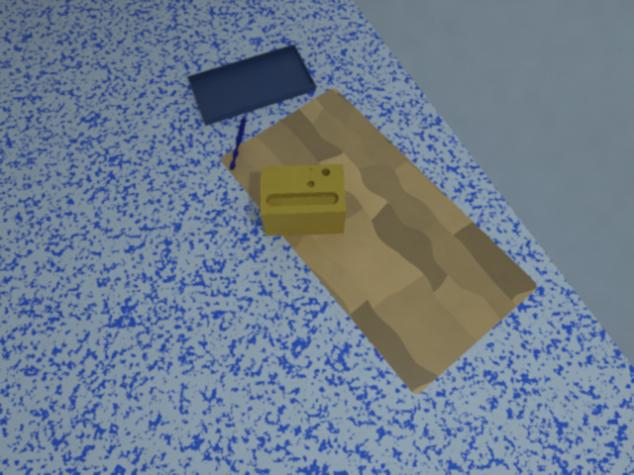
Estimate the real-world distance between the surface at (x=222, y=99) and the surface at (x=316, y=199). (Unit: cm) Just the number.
29.4
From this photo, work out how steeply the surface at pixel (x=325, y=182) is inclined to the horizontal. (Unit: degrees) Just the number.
0
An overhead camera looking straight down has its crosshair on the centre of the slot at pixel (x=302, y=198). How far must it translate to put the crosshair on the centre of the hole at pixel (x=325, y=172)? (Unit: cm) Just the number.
5.5
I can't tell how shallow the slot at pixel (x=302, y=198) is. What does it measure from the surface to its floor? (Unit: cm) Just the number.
1.4
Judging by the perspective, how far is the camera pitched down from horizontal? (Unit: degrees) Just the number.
67
